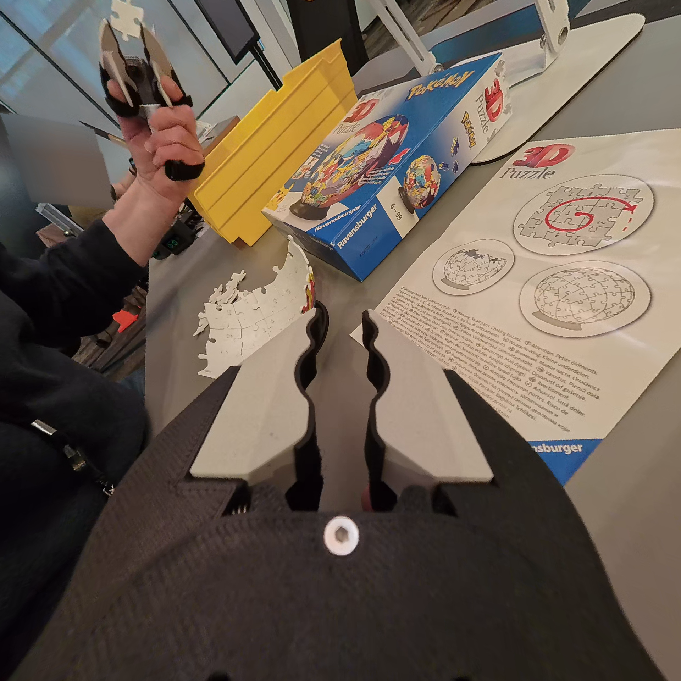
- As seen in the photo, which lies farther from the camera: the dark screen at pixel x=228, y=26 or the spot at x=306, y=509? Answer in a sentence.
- Between the dark screen at pixel x=228, y=26 and the spot at x=306, y=509, the greater distance from the camera belongs to the dark screen at pixel x=228, y=26.
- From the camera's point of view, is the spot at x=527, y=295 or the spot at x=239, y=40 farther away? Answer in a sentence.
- Of the spot at x=239, y=40 and the spot at x=527, y=295, the one sitting further away is the spot at x=239, y=40.
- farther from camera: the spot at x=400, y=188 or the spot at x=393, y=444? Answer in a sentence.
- Comparing how far the spot at x=400, y=188 and the spot at x=393, y=444 are from the camera, the farther is the spot at x=400, y=188.
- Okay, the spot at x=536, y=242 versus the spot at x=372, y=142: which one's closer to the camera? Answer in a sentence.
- Between the spot at x=536, y=242 and the spot at x=372, y=142, the lens is nearest to the spot at x=536, y=242.
